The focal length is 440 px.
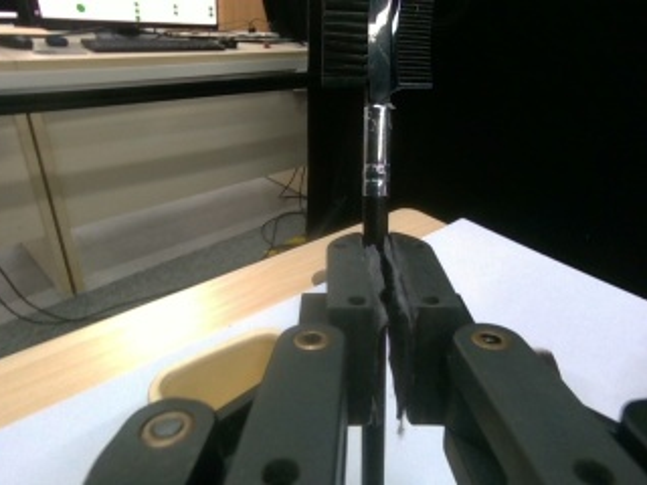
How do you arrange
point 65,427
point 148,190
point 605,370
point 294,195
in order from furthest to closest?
point 294,195, point 148,190, point 605,370, point 65,427

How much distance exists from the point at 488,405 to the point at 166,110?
1542 mm

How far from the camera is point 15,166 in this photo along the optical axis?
3.882ft

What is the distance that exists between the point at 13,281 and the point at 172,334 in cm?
119.2

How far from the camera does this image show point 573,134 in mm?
930

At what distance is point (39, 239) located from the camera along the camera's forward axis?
1326mm

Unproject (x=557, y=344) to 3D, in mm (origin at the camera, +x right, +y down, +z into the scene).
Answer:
(230, 101, 424)

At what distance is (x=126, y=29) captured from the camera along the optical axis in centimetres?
153.5

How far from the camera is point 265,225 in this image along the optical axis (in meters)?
2.026

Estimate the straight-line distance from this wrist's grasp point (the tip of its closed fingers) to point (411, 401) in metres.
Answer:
0.040

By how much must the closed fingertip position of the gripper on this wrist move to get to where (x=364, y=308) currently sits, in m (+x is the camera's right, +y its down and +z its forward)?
(-0.005, 0.004, -0.037)

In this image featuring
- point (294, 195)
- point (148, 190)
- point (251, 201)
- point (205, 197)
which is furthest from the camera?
point (294, 195)

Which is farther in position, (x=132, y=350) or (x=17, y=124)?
(x=17, y=124)

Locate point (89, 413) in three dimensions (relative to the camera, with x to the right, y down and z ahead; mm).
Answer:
(-170, 124, 321)

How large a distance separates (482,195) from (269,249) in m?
0.959

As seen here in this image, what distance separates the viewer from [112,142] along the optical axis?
135.3cm

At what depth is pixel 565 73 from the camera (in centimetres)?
91.2

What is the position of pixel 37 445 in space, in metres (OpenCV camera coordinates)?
(-0.192, 0.137, 0.297)

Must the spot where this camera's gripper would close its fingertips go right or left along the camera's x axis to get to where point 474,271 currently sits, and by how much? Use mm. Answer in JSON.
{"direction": "right", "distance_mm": 171}

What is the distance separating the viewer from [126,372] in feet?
1.168

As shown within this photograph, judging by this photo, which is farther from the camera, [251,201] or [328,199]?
[251,201]

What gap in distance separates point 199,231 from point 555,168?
1364 millimetres

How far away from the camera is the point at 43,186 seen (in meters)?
1.258

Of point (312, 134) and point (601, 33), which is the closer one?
point (601, 33)

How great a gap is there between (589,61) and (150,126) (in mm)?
1223

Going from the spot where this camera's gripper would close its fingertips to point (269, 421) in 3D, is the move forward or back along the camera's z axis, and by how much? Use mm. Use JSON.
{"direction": "back", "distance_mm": 59}

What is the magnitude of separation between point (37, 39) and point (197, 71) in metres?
0.608
